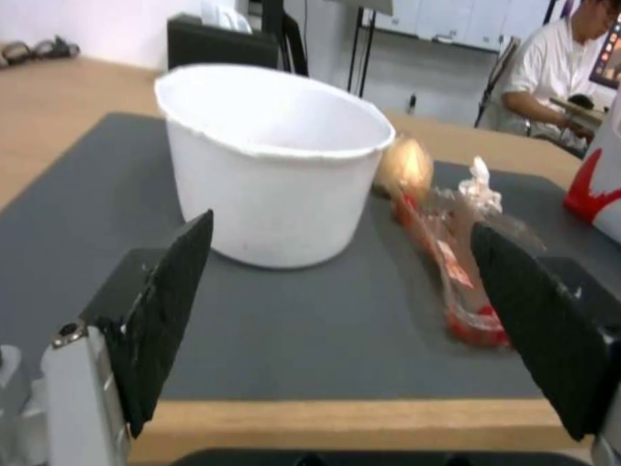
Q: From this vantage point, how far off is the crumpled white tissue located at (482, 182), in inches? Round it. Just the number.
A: 19
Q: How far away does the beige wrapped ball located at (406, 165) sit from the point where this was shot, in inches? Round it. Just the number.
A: 17
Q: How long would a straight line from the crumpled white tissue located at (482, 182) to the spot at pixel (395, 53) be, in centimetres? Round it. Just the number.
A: 272
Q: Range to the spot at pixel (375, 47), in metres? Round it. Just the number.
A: 2.88
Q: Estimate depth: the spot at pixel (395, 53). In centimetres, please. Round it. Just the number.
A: 292
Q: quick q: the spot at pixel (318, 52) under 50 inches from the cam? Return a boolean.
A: False
